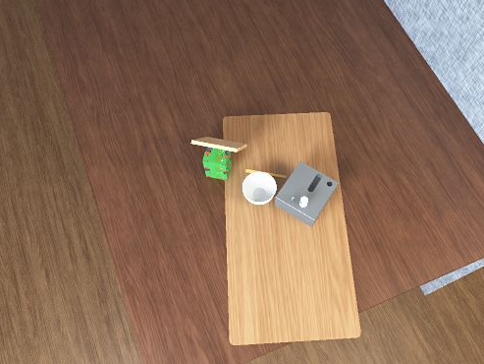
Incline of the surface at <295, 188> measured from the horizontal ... 0°
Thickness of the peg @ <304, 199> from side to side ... 20 mm
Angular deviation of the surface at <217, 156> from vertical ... 90°
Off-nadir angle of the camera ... 26°
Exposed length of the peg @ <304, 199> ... 26 mm
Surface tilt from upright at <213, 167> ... 1°
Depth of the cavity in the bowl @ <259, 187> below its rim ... 43 mm
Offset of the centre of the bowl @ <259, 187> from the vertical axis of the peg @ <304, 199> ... 126 mm
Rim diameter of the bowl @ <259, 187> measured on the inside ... 88 mm
